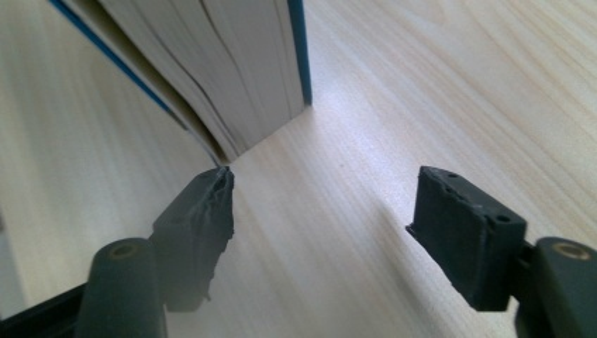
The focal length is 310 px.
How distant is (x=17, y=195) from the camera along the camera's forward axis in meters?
0.153

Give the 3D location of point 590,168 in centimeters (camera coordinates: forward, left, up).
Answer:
(13.0, -12.5, 0.0)

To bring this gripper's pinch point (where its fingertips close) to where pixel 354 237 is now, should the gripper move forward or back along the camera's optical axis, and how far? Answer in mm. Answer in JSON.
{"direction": "forward", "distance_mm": 20}

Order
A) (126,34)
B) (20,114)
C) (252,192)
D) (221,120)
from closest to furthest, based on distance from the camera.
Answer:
(126,34) < (221,120) < (252,192) < (20,114)

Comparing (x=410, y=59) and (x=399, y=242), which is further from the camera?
(x=410, y=59)

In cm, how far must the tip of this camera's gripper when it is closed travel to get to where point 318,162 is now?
3.2

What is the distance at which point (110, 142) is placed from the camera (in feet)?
0.516

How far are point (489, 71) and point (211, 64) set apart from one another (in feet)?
0.430

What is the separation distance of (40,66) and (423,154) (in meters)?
0.216

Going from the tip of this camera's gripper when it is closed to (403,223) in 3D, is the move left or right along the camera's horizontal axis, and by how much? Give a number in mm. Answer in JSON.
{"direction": "right", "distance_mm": 37}

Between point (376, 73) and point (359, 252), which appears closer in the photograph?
point (359, 252)

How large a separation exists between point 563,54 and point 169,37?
17.5 centimetres

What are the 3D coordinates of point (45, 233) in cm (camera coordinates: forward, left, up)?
(14.6, 12.1, -3.1)

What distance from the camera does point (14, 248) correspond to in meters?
0.145

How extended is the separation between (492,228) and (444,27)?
0.128 m

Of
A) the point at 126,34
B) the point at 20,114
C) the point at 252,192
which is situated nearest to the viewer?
the point at 126,34

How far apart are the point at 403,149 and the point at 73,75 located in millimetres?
183

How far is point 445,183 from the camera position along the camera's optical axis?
0.277ft

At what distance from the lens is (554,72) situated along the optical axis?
14.4 cm

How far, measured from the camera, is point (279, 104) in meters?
0.135

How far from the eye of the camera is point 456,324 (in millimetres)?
119

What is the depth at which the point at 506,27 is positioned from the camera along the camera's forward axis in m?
0.153

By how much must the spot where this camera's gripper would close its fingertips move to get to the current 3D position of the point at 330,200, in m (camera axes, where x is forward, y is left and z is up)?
(0.025, -0.006, -0.008)

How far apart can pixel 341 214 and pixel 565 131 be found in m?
0.106

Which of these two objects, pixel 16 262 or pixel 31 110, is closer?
pixel 16 262

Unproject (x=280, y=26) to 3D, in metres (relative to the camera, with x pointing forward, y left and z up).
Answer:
(0.100, 0.006, 0.047)

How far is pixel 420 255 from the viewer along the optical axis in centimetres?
12.7
